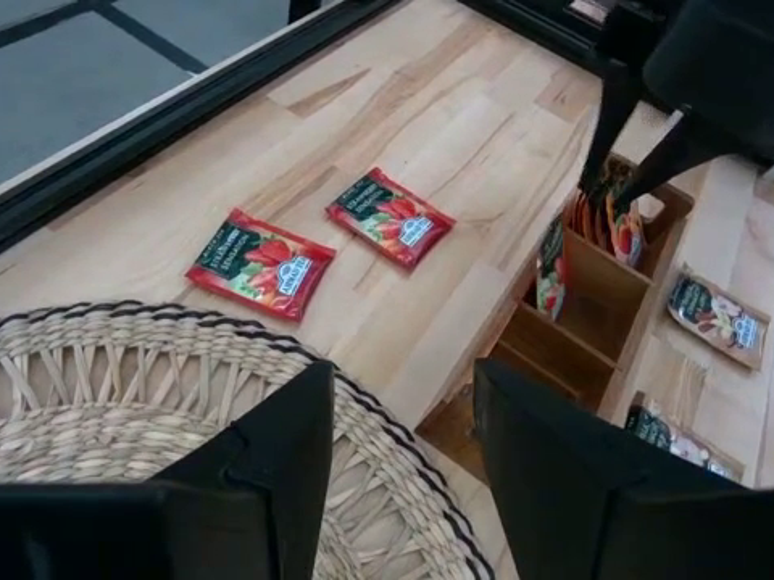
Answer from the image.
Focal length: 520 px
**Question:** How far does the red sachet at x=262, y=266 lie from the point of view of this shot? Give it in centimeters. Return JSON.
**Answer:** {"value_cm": 32.8}

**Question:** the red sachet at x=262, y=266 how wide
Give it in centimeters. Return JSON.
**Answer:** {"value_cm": 7.2}

